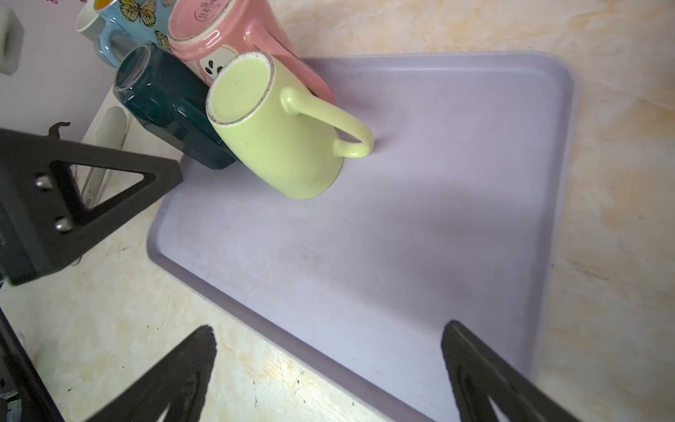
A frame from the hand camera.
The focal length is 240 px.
Which of the tray near (348, 271) or the handle near (299, 103) is the shorter distance from the camera? handle
Estimate, in the real 3D scene, the distance from the light green mug near (268, 117) to the tray near (348, 271). Measure in millimetres. No need to be exact. 129
Could you tell me whether the light green mug near (268, 117) would fit into a gap 30 mm wide? no
